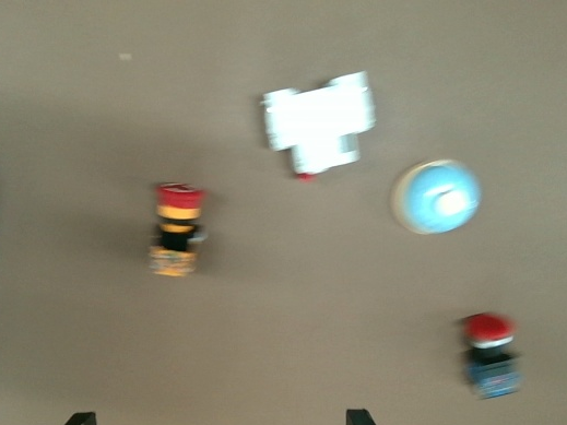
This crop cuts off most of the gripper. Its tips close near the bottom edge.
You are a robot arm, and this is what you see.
The red-capped blue button seen at 489,354 lies at roughly 40.2 centimeters from the camera.
Laterally, the red-capped blue button seen at 489,354 lies away from the gripper tips by 24.4 centimeters to the right.
